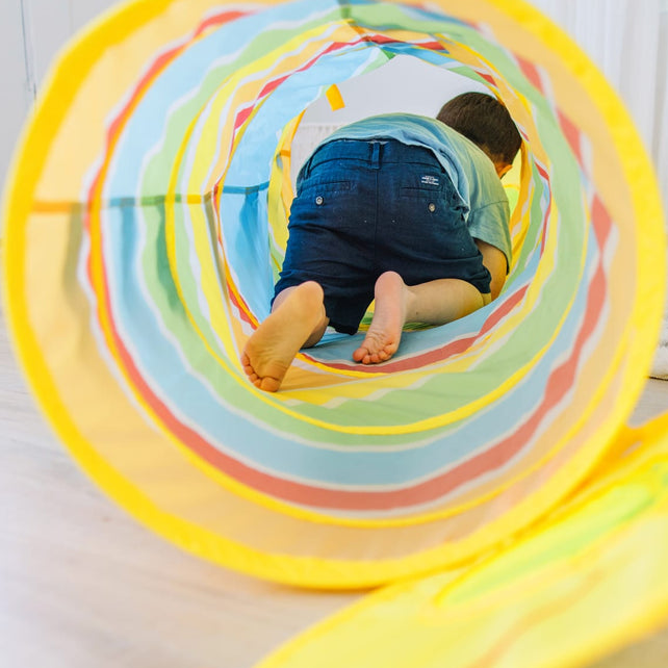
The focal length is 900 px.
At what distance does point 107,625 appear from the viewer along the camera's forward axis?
765 mm

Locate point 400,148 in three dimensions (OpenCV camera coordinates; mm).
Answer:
(113, -318, 1553)

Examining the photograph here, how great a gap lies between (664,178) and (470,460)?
106 inches

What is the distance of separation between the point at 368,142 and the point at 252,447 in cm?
73

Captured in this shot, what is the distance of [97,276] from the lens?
0.91 m

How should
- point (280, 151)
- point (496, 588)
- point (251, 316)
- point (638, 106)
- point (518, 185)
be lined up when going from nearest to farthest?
1. point (496, 588)
2. point (251, 316)
3. point (280, 151)
4. point (518, 185)
5. point (638, 106)

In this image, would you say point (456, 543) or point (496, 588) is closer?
point (496, 588)

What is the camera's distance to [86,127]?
2.63 feet

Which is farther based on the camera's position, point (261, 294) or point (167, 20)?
point (261, 294)

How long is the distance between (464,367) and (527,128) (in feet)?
1.25

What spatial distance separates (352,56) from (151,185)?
0.65m

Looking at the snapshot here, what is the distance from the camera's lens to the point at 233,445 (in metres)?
1.02

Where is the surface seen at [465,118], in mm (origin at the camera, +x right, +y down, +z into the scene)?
(288, -472, 1986)

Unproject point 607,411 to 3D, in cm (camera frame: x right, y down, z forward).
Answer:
(24, 7, 80)

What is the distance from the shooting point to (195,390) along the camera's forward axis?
1091 millimetres

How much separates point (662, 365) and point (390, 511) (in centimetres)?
78

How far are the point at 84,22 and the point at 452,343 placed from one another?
8.22ft

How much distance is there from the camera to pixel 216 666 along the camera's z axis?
0.71m

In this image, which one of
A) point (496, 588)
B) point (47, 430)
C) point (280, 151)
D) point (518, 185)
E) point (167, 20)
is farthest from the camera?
point (518, 185)

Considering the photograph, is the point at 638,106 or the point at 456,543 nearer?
the point at 456,543

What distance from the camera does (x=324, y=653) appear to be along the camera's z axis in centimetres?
66

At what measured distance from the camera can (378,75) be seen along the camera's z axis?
356cm

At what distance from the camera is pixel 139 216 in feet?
3.53
